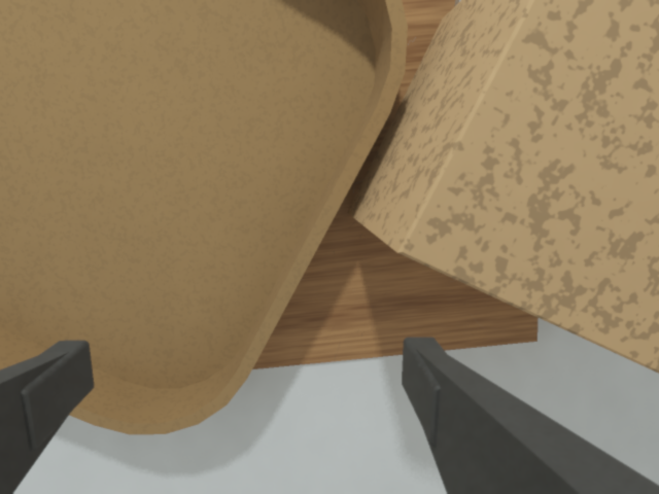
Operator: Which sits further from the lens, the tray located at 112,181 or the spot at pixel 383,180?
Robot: the tray located at 112,181
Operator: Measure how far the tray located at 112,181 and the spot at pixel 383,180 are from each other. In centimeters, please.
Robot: 12.9 centimeters
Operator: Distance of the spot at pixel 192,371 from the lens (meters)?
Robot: 0.204 meters
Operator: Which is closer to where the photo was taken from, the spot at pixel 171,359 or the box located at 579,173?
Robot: the box located at 579,173
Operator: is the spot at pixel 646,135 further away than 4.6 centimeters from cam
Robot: yep
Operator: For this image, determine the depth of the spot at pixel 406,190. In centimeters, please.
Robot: 12.3 centimeters
